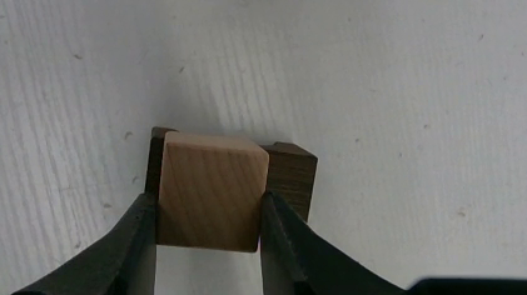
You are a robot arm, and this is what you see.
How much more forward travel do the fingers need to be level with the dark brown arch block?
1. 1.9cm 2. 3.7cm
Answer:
1.
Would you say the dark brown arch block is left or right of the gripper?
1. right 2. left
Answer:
1.
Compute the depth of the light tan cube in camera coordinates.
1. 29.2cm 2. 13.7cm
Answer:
2.
